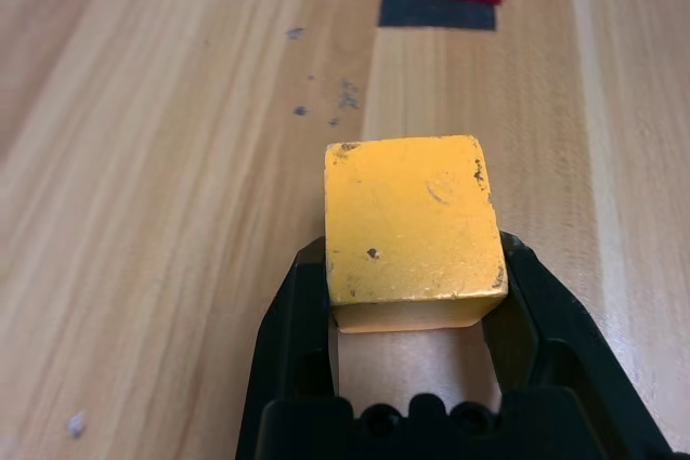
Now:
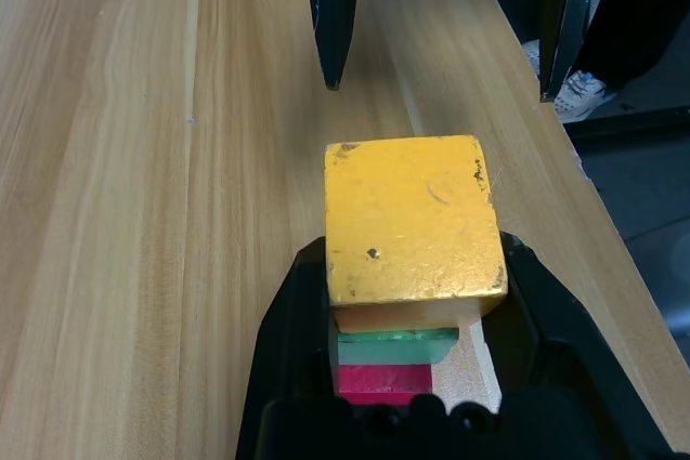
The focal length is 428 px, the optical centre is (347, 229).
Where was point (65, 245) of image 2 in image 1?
out of view
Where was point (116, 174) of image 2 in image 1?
out of view
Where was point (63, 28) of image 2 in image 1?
out of view
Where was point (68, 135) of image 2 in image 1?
out of view
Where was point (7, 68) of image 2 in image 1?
out of view
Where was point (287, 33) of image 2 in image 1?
out of view
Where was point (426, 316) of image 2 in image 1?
on the gripper
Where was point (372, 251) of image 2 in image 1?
moved
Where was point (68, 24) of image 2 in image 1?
out of view
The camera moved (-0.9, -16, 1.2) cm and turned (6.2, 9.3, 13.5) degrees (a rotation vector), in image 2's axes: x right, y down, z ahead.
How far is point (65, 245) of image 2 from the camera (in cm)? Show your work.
Same point in image 1: out of view, so can't triangulate
Depth by eye ≈ 23.3 cm
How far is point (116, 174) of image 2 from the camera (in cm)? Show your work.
Same point in image 1: out of view, so can't triangulate
Depth by eye ≈ 25.5 cm
